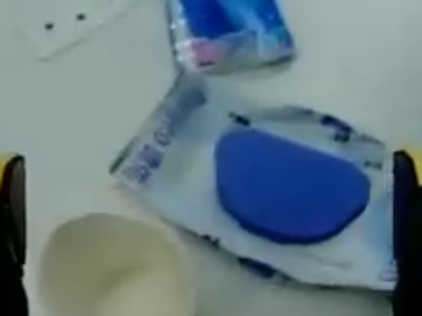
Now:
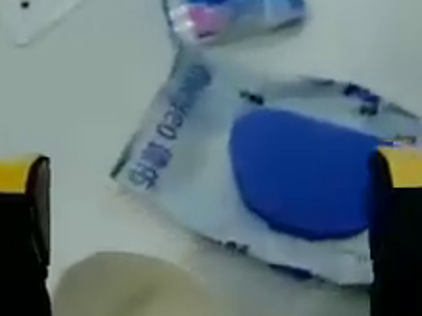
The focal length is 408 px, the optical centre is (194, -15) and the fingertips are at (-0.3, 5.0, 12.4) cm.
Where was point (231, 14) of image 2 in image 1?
[228, 48]
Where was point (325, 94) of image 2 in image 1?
[304, 121]
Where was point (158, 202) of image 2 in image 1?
[148, 198]
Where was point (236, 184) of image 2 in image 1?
[217, 189]
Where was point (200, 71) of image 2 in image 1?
[197, 94]
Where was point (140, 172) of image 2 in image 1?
[135, 169]
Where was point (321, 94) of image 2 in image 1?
[301, 121]
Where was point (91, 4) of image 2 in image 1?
[106, 31]
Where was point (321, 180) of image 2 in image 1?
[294, 193]
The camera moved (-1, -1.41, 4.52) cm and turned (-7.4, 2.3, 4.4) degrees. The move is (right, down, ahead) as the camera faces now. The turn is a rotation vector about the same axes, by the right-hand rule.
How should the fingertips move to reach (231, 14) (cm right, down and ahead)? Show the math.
In image 1: (228, 48)
Lens distortion: small
Corrected for the turn = (228, 48) rotated by (7.4, -2.3, -4.4) degrees = (214, -7)
Parallax in y = -7 - 14 = -21 px
Pixels from centre = -7 - (-15) = 8 px
Depth = (focal length · move down - pixels from centre · move ahead) / parallax = (408 · (-1.41) - 8 · 4.52) / (-21) = (-575.28 - 36.16) / (-21) = -611.44 / (-21) = 29.1 cm
Right of the camera = (x - centre x) · depth / focal length = (231 - 194) · 29.1 / 408 = 2.6 cm
Down from the camera = (y - centre y) · depth / focal length = (14 - (-15)) · 29.1 / 408 = 2.1 cm
Offset = (right, down, depth) - fingertips = (2.6, 2.1, 29.1) - (-0.3, 5.0, 12.4) = (2.9, -2.9, 16.7) cm
Would closing now pinch that exact spot? no
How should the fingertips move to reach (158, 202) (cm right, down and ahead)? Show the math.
In image 1: (148, 198)
Lens distortion: large, but it has little effect on this depth
Corrected for the turn = (148, 198) rotated by (7.4, -2.3, -4.4) degrees = (148, 139)
Parallax in y = 139 - 202 = -63 px
Pixels from centre = 139 - (-15) = 154 px
Depth = (focal length · move down - pixels from centre · move ahead) / parallax = (408 · (-1.41) - 154 · 4.52) / (-63) = (-575.28 - 696.08) / (-63) = -1271.36 / (-63) = 20.2 cm
Right of the camera ≈ -2.0 cm
Down from the camera ≈ 12.0 cm
Offset = (right, down, depth) - fingertips = (-2.0, 12.0, 20.2) - (-0.3, 5.0, 12.4) = (-1.7, 7.0, 7.8) cm
Would closing now pinch that exact spot? no
